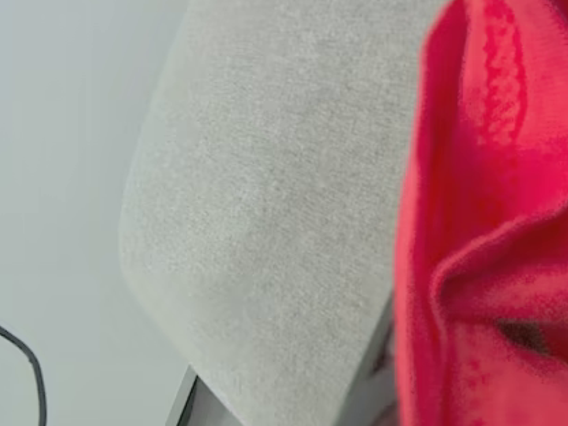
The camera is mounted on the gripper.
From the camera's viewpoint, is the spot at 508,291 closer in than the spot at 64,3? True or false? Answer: true
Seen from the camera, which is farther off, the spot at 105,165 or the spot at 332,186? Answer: the spot at 105,165
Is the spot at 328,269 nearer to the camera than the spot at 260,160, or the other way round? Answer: the spot at 328,269
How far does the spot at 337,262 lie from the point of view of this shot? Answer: 28.0 cm
